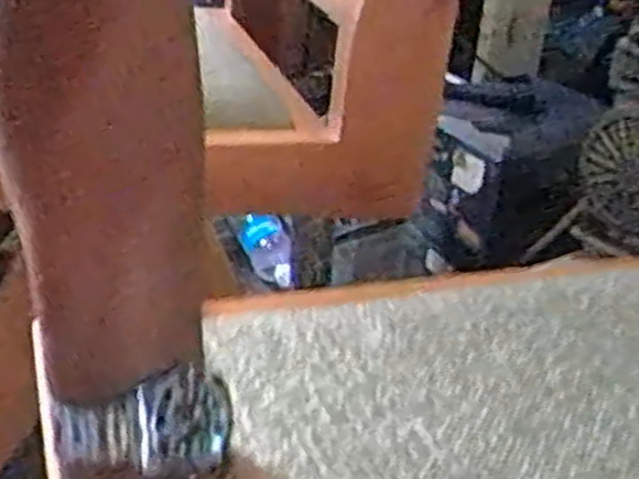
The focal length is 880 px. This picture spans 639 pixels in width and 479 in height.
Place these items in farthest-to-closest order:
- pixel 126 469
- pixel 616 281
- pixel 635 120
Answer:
pixel 635 120
pixel 616 281
pixel 126 469

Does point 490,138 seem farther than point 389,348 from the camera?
Yes

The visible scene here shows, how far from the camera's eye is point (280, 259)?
1.334 metres

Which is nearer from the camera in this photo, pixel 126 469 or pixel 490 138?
pixel 126 469

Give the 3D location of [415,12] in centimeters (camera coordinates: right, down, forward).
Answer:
(9.1, -21.5, 82.8)

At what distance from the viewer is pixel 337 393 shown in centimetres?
42.2

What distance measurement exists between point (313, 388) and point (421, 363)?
0.190ft

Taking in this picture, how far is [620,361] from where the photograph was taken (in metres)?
0.463

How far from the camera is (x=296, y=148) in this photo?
871 mm

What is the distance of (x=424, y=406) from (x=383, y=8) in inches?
21.63

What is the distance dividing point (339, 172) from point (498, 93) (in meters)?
0.585

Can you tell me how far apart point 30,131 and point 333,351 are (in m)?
0.208

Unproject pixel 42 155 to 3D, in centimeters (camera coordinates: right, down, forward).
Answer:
(-9.5, -2.9, 29.9)

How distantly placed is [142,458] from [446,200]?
0.986 meters

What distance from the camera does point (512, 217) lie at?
44.82 inches

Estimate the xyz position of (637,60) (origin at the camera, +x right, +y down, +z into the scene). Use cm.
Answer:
(30.4, -17.2, 83.9)

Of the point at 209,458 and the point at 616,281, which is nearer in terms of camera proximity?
the point at 209,458

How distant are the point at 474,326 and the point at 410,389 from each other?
2.68 inches

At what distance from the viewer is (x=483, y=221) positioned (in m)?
1.198

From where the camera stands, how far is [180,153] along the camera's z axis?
0.318 m

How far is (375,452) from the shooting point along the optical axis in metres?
0.389

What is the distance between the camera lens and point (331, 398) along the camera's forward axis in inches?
16.52

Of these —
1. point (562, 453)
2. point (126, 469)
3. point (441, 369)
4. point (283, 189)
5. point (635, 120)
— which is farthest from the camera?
point (283, 189)
